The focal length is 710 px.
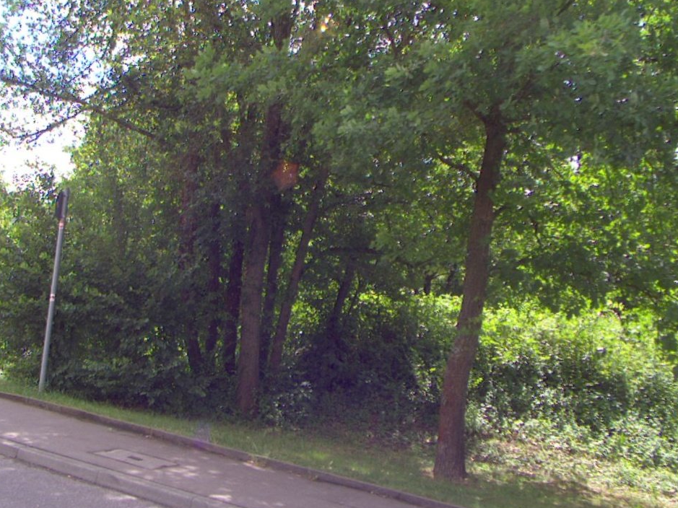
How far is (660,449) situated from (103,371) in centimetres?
821

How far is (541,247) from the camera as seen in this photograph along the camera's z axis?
11043 mm

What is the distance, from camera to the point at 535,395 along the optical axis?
12821 millimetres

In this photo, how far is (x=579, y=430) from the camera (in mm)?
11885

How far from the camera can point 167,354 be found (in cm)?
1034

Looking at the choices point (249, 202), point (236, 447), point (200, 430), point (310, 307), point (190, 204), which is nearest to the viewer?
point (236, 447)

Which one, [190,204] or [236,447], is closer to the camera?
[236,447]

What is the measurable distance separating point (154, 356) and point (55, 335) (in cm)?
185

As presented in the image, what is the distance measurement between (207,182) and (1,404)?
13.9ft

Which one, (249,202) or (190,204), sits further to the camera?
(249,202)

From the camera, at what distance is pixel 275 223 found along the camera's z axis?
12.4 meters

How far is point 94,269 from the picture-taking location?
10373mm

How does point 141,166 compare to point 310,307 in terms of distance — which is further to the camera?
point 310,307

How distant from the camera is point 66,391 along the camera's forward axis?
10662 millimetres

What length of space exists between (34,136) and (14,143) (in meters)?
0.57

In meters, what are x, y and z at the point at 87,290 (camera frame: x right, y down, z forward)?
(-4.04, 0.54, 11.03)

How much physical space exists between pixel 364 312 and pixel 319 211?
332 centimetres

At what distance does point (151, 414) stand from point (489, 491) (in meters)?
4.86

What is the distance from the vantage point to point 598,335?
13.4m

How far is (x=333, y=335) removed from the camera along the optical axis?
14320 mm

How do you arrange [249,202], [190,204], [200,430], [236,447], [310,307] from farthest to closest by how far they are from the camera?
[310,307] → [249,202] → [190,204] → [200,430] → [236,447]

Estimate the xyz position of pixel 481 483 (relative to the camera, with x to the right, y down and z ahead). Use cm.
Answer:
(172, 272, 896)

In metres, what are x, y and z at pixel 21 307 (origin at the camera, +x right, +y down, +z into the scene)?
(-4.95, 0.77, 10.49)
